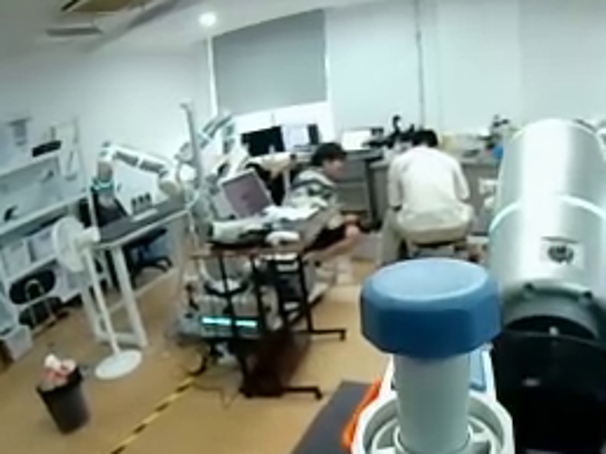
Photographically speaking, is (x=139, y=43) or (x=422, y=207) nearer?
(x=422, y=207)

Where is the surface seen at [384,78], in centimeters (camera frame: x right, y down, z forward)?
(81.8, -170.4, 542.1)

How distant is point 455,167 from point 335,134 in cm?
287.6

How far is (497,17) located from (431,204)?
2.750 metres

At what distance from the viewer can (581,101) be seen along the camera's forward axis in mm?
4429

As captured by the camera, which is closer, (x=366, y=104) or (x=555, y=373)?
(x=555, y=373)

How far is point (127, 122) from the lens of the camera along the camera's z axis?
5.315 metres

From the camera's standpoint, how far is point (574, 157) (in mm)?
326

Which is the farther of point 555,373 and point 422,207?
point 422,207

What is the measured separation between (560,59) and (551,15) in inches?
19.72

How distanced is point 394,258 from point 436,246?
1.696 feet

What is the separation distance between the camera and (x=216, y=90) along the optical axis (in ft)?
21.025

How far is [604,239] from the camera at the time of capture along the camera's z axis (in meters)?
0.280

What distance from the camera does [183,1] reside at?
4106 mm

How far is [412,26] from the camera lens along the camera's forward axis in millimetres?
5155

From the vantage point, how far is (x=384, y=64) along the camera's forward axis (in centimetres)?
538.4

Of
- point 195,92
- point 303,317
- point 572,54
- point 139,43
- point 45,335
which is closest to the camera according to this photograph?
point 303,317

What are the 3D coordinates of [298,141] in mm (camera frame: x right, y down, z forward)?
(-89, -1035, 5982)

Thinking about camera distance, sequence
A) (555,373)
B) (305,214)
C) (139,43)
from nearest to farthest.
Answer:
1. (555,373)
2. (305,214)
3. (139,43)

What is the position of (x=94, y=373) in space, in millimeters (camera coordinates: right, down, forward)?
(-1377, 819, 2919)

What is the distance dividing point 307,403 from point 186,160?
2.027 meters

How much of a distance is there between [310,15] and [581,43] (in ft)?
9.852

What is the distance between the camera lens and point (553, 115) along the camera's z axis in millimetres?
4590
